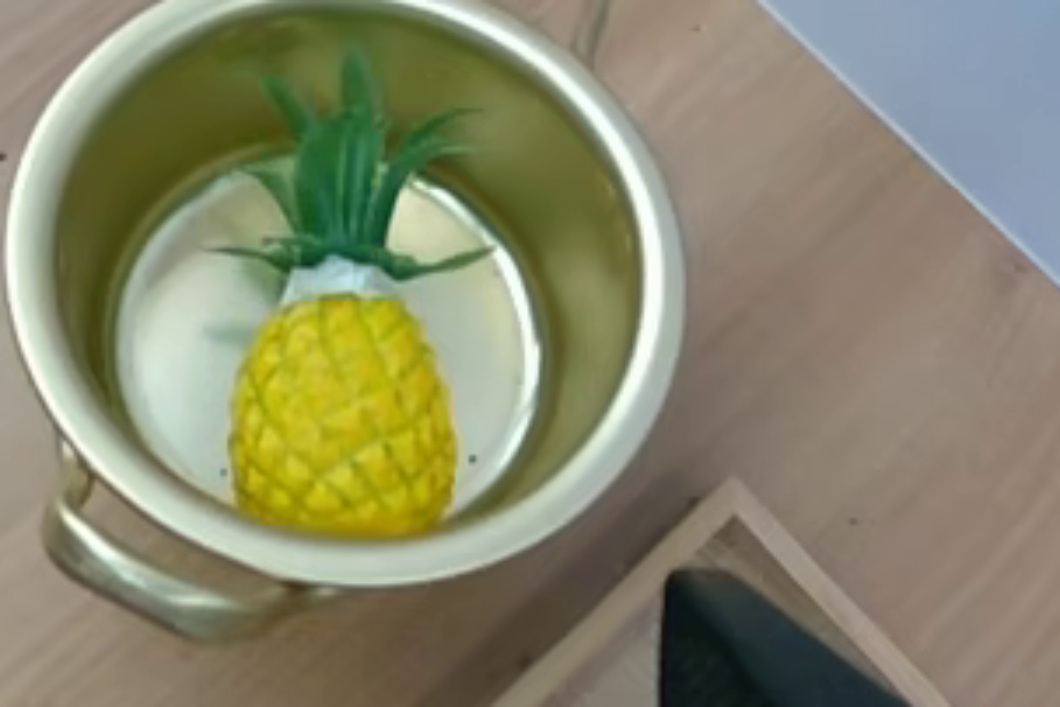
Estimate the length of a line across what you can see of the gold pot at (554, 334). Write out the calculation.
Physical span ≈ 16.1 cm
Edges: (23, 352), (658, 179)
Span in the image = √((658 − 23)² + (352 − 179)²) = 658 px
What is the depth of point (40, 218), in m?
0.319
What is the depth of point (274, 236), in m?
0.396
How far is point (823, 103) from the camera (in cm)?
46.2
